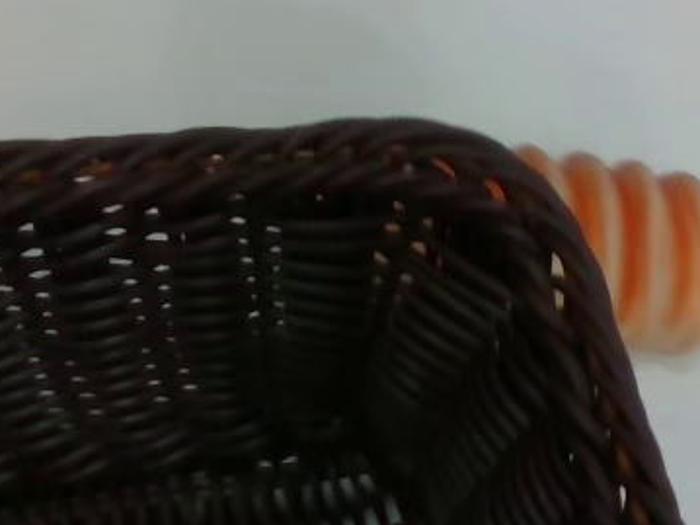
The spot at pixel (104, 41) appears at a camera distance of 38.3 cm.
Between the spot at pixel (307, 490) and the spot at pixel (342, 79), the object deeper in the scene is the spot at pixel (342, 79).
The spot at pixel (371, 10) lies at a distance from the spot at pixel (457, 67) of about 3.7 cm.
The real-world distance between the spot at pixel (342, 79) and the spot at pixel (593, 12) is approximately 12.0 cm.
